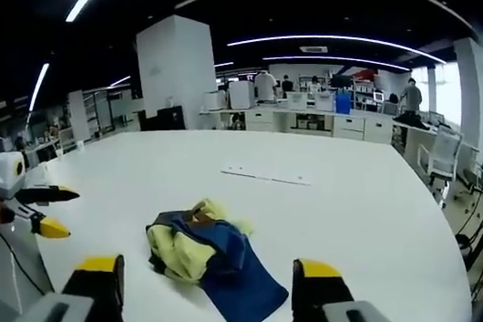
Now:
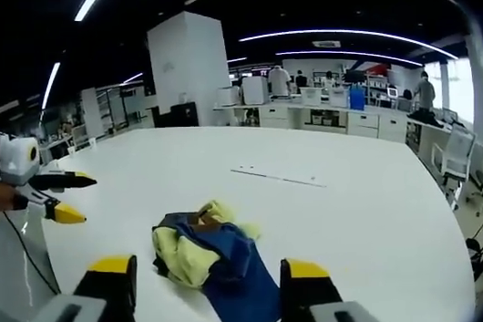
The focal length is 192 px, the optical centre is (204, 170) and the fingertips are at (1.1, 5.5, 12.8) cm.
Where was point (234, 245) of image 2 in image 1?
[229, 239]
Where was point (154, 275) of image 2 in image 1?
[149, 272]
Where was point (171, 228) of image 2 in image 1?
[166, 226]
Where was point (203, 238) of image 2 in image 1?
[199, 234]
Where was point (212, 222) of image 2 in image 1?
[206, 219]
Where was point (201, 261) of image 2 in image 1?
[199, 255]
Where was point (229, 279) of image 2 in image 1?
[226, 272]
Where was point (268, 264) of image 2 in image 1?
[262, 258]
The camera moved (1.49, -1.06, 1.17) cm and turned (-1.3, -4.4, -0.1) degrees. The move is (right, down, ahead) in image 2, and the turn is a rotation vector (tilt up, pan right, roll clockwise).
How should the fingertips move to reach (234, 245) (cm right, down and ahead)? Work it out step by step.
Same point in image 1: (229, 239)
Lens distortion: too large to triangulate
Depth ≈ 26.1 cm
Right of the camera ≈ 4.3 cm
Down from the camera ≈ 10.8 cm
From the fingertips = (right, down, depth) - fingertips = (4.3, 10.8, 26.1) - (1.1, 5.5, 12.8) = (3.2, 5.3, 13.3) cm
Between the fingers? no
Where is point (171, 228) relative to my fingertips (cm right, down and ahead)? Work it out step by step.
Same point in image 1: (166, 226)
Lens distortion: small
Without the rotation = (166, 226) rotated by (1.3, 4.4, 0.1) degrees = (181, 221)
Disparity in x = 181 - 171 = 10 px
Pixels from centre = 181 - 204 = -23 px
Depth = (focal length * move right - pixels from centre * move ahead) / disparity = (192 * 1.49 - (-23) * 1.17) / 10 = (286.08 - (-26.91)) / 10 = 312.99 / 10 = 31.3 cm
Right of the camera ≈ -5.6 cm
Down from the camera ≈ 9.9 cm
From the fingertips = (right, down, depth) - fingertips = (-5.6, 9.9, 31.3) - (1.1, 5.5, 12.8) = (-6.7, 4.4, 18.5) cm
Between the fingers? no
